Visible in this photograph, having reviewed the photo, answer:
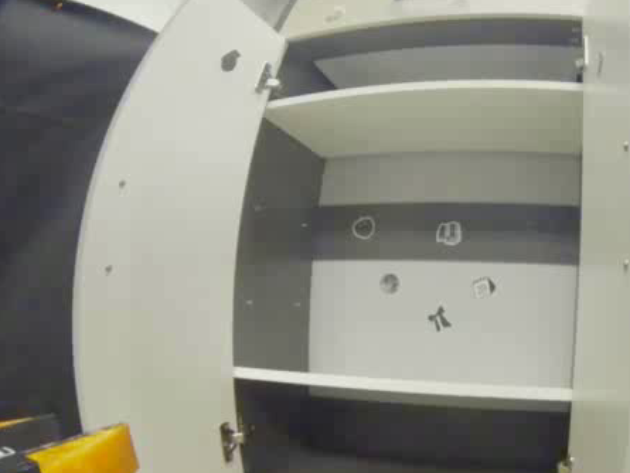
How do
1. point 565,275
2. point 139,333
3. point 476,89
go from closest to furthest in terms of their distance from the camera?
point 139,333 < point 476,89 < point 565,275

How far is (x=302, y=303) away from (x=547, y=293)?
0.46m

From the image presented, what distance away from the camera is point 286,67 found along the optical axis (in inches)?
29.02

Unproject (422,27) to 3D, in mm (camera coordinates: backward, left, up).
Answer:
(-653, -122, 387)

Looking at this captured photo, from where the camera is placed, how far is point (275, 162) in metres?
0.77

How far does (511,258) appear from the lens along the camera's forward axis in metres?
0.79

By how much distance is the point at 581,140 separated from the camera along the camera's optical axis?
68.4cm

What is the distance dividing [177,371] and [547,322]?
2.068 ft

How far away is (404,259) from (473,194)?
0.20 metres

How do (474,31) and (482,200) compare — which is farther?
(482,200)

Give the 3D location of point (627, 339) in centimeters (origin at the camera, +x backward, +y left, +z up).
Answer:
(-21.5, -18.4, -6.4)

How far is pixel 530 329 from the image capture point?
0.74m

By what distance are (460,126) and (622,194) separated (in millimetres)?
487

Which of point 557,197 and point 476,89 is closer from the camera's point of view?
point 476,89

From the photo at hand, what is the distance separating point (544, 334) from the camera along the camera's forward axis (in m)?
0.72

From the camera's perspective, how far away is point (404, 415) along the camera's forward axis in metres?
0.72

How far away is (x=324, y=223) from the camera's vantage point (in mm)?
915

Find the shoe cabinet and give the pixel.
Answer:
(431, 261)
